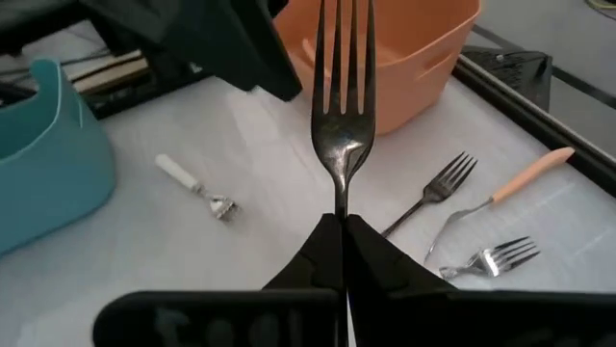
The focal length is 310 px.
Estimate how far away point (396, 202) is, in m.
0.330
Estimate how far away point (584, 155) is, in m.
0.318
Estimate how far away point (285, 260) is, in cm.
31.0
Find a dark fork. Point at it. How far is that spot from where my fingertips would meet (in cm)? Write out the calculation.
Where the fingertips would meet: at (342, 228), depth ~ 10.9 cm
Dark fork: at (343, 130), depth ~ 11.3 cm
Ahead = object depth - fingertip depth = 11.3 - 10.9 = 0.4 cm
Right of the fingertips ~ 0.0 cm
Down from the fingertips ~ -3.4 cm
Distance = sqrt(ahead**2 + right**2 + down**2) = sqrt(0.4**2 + 0.0**2 + (-3.4)**2) = 3.4 cm
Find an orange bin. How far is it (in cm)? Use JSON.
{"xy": [422, 27], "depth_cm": 42.7}
